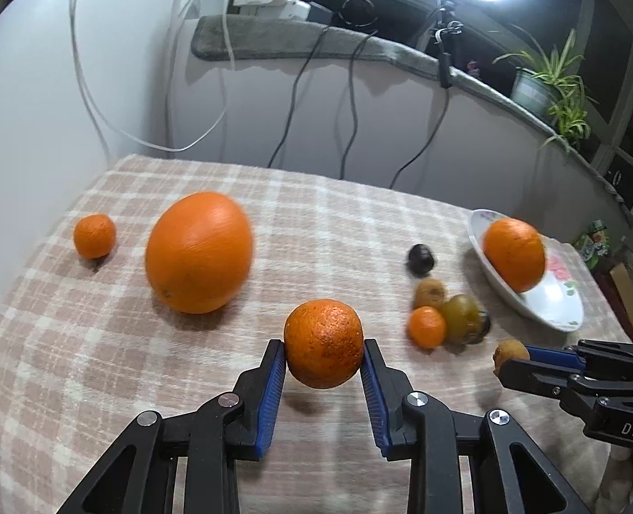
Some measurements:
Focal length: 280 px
> Is the surface at (334, 248) farther from the camera than the surface at (227, 187), or is it the other way around?
The surface at (227, 187).
> What's the distance to the surface at (353, 300) from the camera position?
Around 19.2 centimeters.
> Measure the straight-line distance from the surface at (353, 300) to the surface at (227, 187).
Around 16.9 centimeters.
> which is deeper the surface at (239, 500) or the surface at (316, 462)
The surface at (316, 462).
